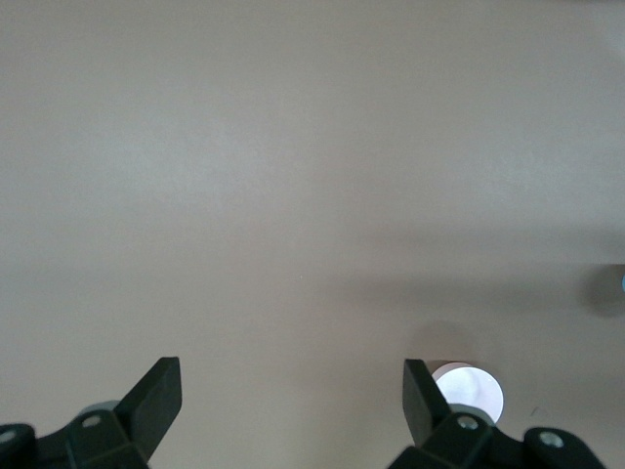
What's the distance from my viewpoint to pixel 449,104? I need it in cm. Maybe 58.1 centimetres.
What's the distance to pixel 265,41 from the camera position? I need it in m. Somewhere near 0.572 metres.
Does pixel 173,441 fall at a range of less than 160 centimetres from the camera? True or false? true
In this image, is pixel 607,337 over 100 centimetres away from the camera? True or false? false
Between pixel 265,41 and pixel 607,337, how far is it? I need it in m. Straight line: 0.729 metres.
